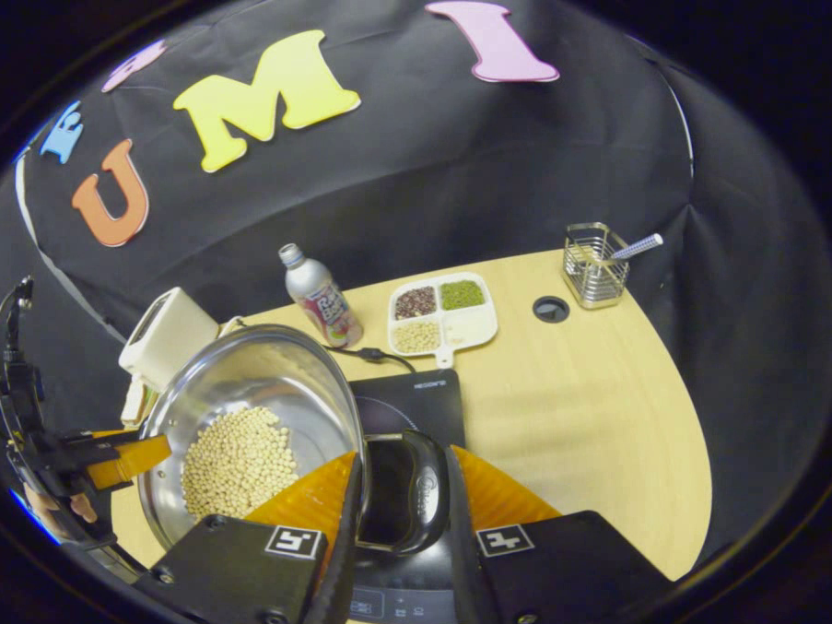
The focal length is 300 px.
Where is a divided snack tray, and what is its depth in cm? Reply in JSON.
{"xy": [465, 325], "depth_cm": 40.3}
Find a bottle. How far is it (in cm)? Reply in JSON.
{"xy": [314, 291], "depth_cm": 37.9}
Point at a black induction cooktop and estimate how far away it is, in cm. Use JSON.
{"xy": [404, 402], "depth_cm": 31.3}
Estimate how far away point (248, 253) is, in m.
0.619
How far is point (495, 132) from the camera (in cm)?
39.5
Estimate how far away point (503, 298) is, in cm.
42.9
